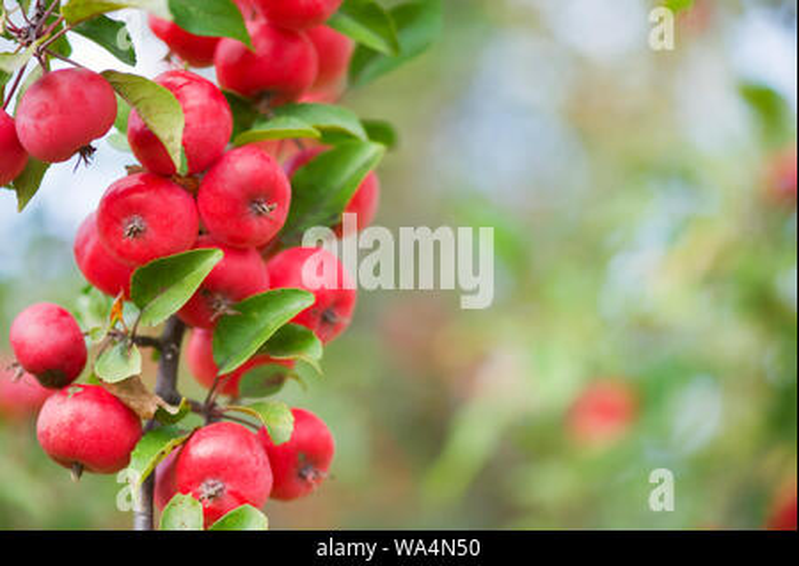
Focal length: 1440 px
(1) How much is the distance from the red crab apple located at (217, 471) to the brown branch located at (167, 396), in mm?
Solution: It comes to 35 mm.
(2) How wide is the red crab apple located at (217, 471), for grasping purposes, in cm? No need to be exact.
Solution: 3 cm or so.
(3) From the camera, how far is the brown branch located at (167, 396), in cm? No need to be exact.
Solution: Somewhere near 46 cm.
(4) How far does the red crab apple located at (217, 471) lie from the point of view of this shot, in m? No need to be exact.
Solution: 0.44 m or so.
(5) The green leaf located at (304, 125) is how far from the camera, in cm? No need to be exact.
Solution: The depth is 46 cm.
